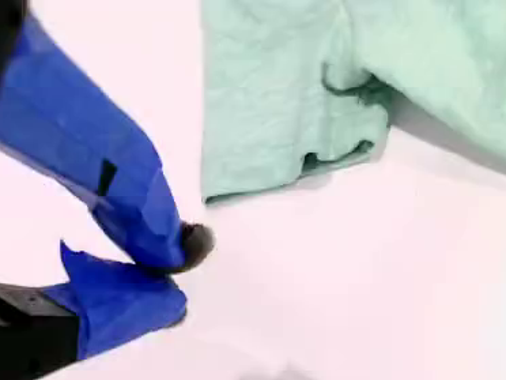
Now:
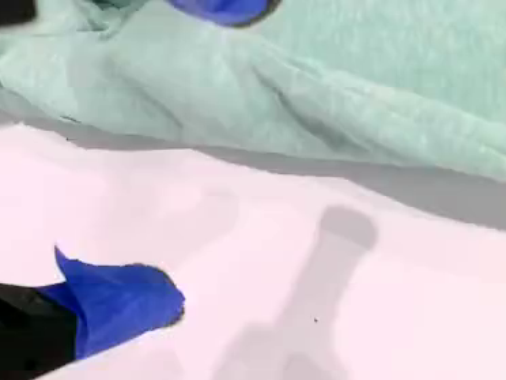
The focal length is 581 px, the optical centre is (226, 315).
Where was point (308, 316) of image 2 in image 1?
out of view
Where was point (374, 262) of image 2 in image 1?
out of view
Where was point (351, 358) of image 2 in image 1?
out of view
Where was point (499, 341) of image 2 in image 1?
out of view
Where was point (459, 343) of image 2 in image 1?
out of view
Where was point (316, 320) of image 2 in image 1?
out of view
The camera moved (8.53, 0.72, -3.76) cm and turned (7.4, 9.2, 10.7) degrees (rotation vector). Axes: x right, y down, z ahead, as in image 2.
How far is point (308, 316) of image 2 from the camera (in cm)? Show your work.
Same point in image 1: out of view, so can't triangulate
Depth by eye ≈ 18.3 cm
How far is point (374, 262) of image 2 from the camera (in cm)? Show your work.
Same point in image 1: out of view, so can't triangulate
Depth by eye ≈ 17.6 cm
